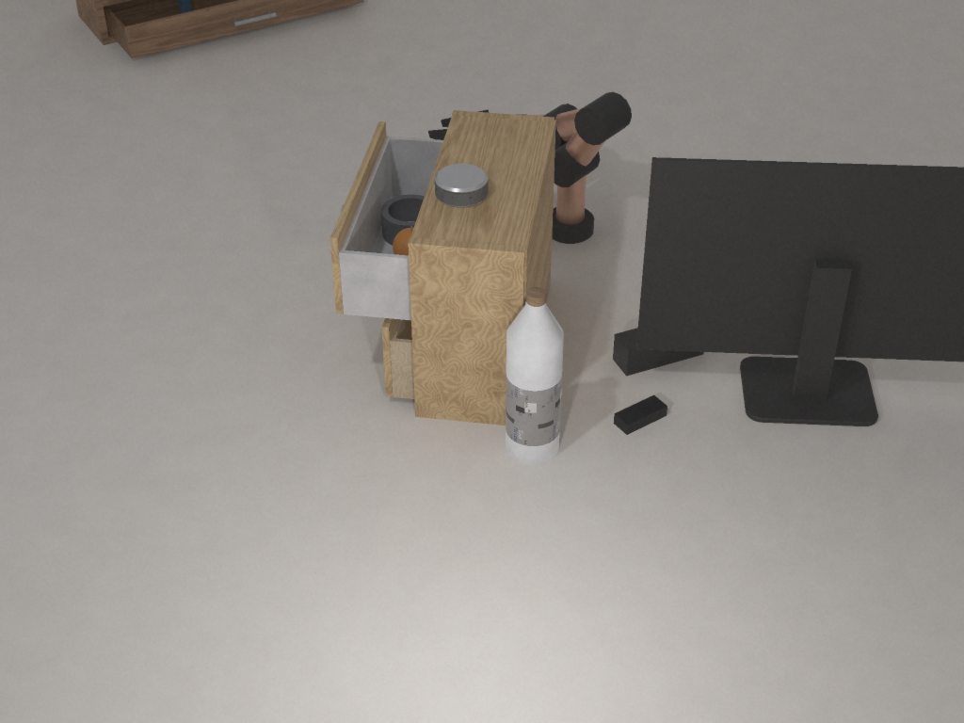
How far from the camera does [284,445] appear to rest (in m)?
2.32

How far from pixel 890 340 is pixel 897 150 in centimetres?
87.1

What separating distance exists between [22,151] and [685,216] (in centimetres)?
158.8

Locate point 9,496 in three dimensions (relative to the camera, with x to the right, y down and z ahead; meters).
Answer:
(-0.744, 0.213, 2.227)

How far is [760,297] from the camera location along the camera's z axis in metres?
2.30

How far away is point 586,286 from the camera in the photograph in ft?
8.75

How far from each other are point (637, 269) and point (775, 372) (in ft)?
1.27

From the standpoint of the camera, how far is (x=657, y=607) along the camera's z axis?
204.4 centimetres

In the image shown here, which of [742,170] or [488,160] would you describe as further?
[488,160]

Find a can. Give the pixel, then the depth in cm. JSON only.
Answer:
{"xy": [461, 185], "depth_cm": 222.1}

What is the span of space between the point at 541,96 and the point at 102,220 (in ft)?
3.43

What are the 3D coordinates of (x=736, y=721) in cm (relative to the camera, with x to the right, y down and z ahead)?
(34.0, 48.1, 188.7)

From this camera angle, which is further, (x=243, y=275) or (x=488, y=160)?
(x=243, y=275)

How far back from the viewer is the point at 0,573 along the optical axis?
2.10 m

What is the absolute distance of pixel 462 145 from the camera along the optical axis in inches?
94.06

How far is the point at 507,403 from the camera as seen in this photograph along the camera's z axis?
223.8 centimetres

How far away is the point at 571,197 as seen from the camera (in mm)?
2733

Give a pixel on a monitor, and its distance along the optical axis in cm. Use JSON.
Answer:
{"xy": [804, 275], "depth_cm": 226.8}

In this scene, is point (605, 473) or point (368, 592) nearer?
point (368, 592)
